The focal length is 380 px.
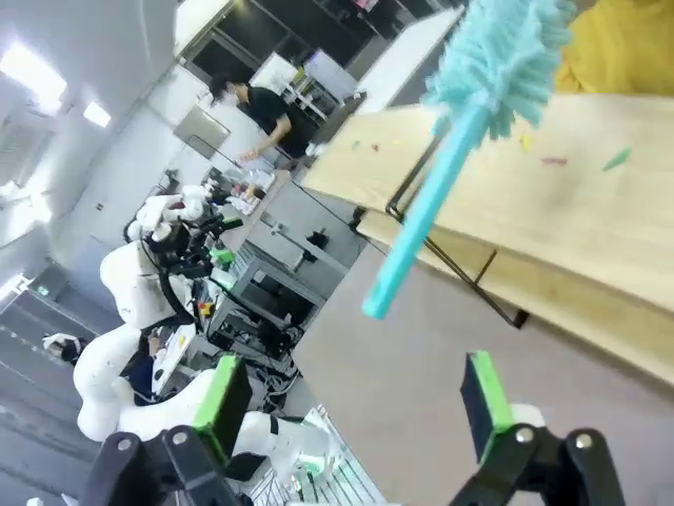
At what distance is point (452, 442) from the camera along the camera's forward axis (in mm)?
591

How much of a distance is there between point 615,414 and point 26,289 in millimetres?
5815

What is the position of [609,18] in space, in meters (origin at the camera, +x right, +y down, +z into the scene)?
(0.432, -0.384, 0.398)

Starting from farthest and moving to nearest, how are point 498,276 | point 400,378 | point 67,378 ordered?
point 67,378 > point 400,378 > point 498,276

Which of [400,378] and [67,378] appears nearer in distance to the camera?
[400,378]

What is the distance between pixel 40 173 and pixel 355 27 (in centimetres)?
494.5

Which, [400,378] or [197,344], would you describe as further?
[197,344]

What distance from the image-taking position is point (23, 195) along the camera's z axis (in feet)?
8.618

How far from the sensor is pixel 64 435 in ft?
9.321

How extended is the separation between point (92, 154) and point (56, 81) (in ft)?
8.120

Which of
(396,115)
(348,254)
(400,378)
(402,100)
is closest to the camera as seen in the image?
(396,115)

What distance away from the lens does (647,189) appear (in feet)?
0.718

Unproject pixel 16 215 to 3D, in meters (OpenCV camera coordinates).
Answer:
(-3.052, -0.432, 2.676)

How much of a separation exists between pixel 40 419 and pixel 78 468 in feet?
2.049

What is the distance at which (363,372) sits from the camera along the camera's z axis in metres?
0.852

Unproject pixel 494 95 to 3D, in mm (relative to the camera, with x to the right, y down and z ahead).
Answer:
(95, -100, 202)

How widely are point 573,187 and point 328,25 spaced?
6089 mm

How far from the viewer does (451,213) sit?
0.386 meters

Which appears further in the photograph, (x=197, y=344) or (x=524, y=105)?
(x=197, y=344)

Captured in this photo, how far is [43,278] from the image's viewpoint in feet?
14.665

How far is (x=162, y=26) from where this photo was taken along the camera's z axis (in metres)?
3.352

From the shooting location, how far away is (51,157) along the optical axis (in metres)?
2.936

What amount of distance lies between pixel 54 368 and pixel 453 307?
14.573ft
